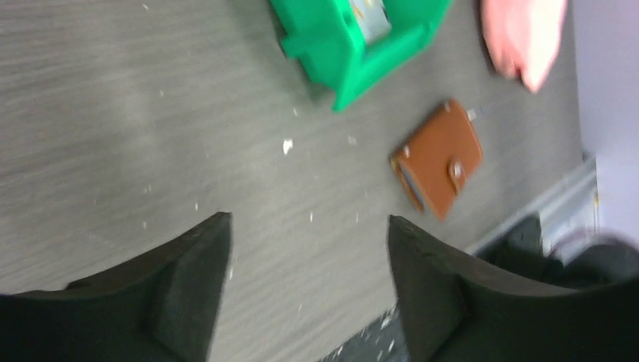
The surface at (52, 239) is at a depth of 19.8 cm.
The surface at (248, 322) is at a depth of 26.9 cm.
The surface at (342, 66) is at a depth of 23.4 cm.
